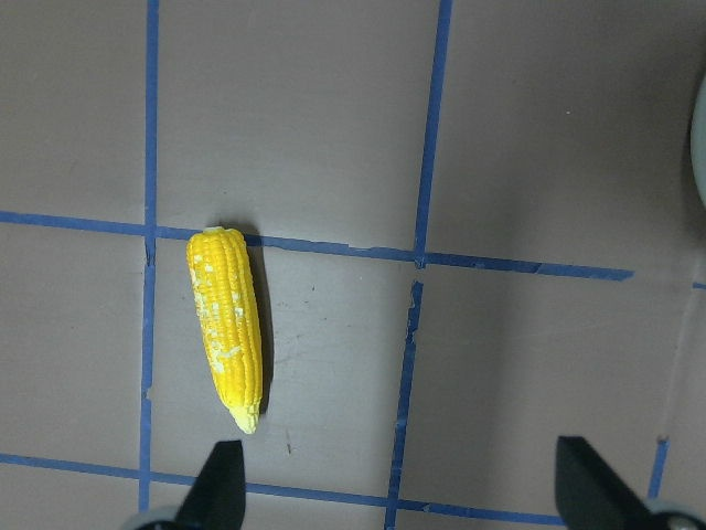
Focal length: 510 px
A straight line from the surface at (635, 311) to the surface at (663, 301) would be 2.4 cm long.
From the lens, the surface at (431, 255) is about 44.1 cm away.
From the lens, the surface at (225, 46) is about 41.9 cm away.
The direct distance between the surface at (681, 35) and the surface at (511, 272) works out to 22.8 cm.
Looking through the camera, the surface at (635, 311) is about 44.2 cm away.
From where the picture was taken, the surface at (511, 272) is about 44.0 cm away.
